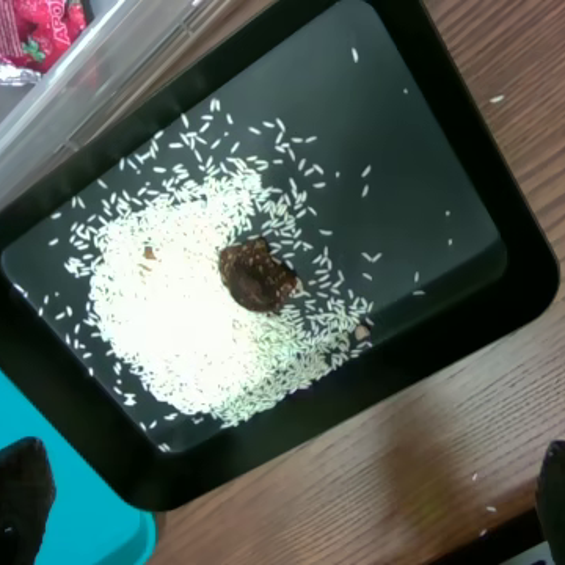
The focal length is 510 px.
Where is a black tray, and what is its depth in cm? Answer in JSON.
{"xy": [487, 275], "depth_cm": 28.2}
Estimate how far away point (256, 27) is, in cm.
23.3
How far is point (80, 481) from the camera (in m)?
0.342
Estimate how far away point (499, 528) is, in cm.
32.7
